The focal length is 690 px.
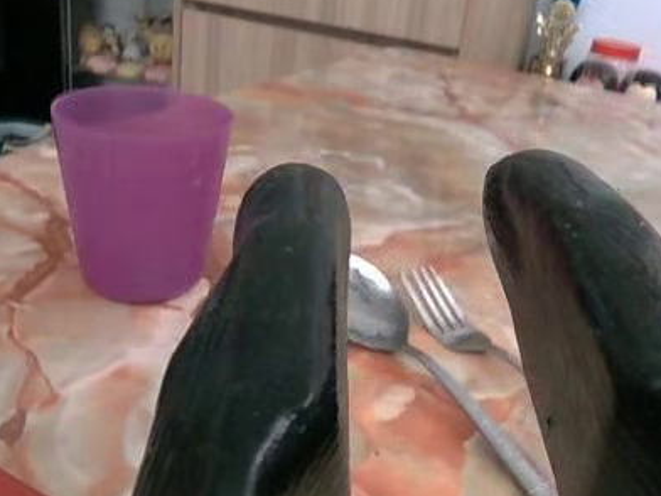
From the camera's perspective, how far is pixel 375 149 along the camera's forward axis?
548 mm

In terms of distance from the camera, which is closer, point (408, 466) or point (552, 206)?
point (552, 206)

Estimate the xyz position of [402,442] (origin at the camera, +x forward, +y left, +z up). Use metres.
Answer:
(0.248, -0.026, -0.071)

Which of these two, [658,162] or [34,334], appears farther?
[658,162]

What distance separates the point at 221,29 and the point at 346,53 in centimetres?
26.1

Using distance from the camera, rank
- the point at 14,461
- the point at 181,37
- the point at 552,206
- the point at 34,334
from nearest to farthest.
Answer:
the point at 552,206 → the point at 14,461 → the point at 34,334 → the point at 181,37

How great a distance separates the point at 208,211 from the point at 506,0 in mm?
1104

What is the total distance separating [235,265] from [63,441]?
0.179 meters

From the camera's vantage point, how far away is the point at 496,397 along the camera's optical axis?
0.914ft

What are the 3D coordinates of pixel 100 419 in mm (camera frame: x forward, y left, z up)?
(240, 81, -60)

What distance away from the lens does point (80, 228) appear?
29.4 centimetres

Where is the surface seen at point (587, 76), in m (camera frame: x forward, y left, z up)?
(1.374, -0.536, 0.357)

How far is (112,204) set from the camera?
277 mm

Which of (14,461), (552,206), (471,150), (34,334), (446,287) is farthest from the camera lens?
(471,150)

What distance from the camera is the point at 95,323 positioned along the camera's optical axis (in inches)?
11.41

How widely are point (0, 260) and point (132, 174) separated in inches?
4.11

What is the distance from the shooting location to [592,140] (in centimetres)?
66.9

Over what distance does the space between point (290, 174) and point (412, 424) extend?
18.1 cm

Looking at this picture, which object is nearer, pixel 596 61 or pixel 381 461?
pixel 381 461

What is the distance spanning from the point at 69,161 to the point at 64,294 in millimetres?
65

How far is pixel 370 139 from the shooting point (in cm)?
57.4

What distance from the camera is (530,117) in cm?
71.7

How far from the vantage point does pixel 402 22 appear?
109.2cm
